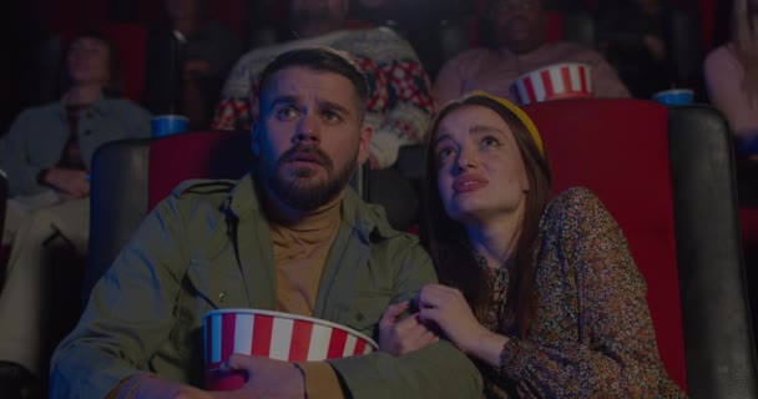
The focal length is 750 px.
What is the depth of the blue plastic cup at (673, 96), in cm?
162.1
